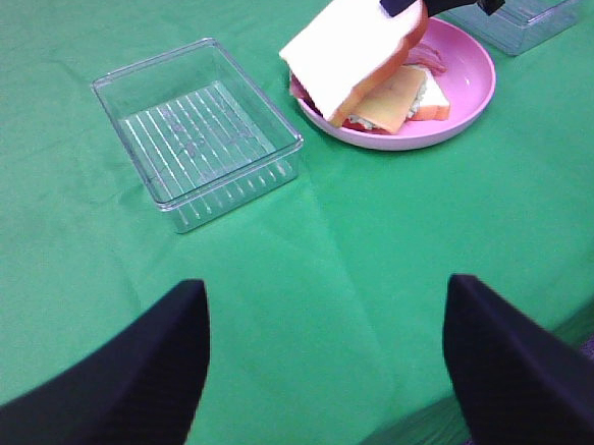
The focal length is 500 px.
Q: Can you confirm the jaws are lined up with the bread @ <352, 47> to within 2 in?
A: yes
